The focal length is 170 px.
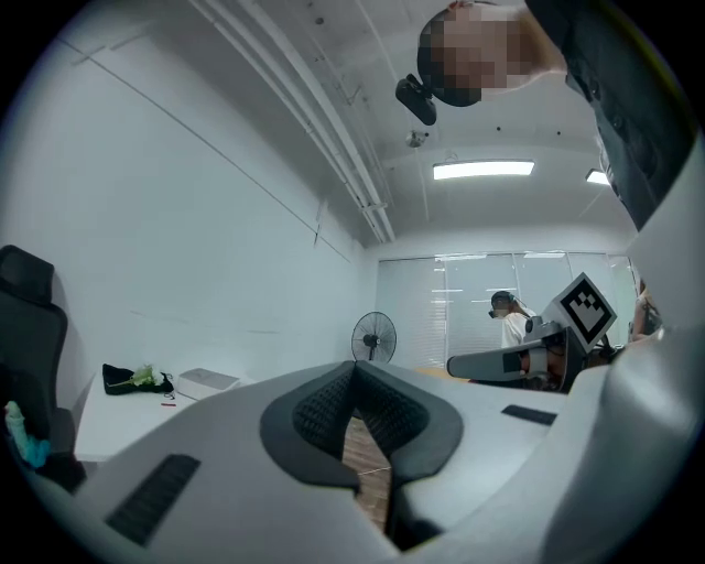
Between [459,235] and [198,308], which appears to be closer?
[198,308]

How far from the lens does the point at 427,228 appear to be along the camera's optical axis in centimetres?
265.2

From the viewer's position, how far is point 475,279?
7.133 ft

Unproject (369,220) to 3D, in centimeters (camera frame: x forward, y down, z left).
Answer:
(235.7, -89.7, -23.4)

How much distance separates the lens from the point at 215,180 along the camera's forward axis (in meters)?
0.789

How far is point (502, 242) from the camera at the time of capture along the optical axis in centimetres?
210.1

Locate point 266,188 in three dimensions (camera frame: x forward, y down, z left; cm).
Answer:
(116.7, -76.0, 71.5)

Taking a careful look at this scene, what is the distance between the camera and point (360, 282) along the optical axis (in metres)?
2.813

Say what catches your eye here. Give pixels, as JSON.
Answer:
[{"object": "box", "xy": [208, 380]}]

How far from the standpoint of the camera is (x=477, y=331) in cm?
199.2

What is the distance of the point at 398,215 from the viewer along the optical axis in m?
2.909

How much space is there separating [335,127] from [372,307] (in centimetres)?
235.5

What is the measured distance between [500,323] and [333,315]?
235.7 cm

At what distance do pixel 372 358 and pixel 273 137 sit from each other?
8.983 ft

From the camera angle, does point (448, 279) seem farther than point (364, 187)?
Yes

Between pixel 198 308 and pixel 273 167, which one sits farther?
pixel 273 167

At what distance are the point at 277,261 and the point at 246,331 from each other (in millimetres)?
595

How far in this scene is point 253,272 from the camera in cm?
110.4
